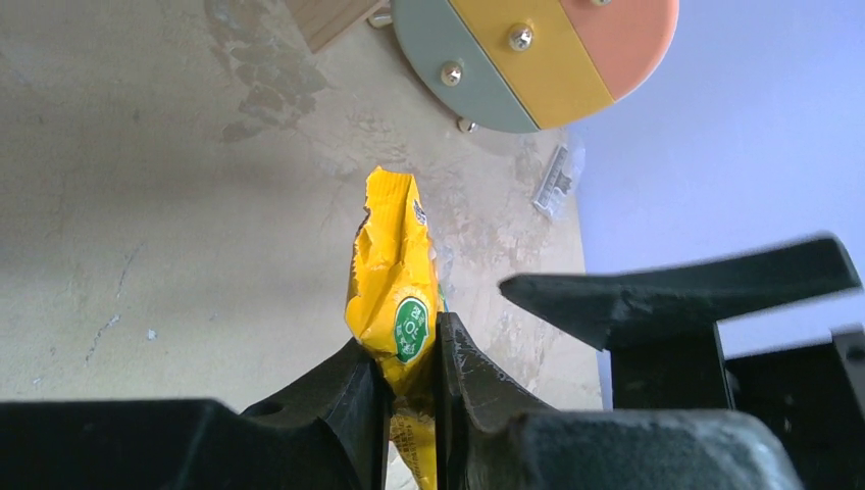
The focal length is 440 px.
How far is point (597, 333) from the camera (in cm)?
19.7
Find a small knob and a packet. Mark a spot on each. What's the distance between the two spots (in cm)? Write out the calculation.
Small knob: at (520, 38), depth ≈ 37.1 cm
Packet: at (392, 303), depth ≈ 10.7 cm
Gap in the image plane ≈ 20.9 cm
Depth gap = 37.1 − 10.7 = 26.4 cm
Distance = √(gap in the image plane² + depth gap²) = √(20.9² + 26.4²) = 33.7 cm
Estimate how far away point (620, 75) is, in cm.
39.2
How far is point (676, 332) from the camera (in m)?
0.185
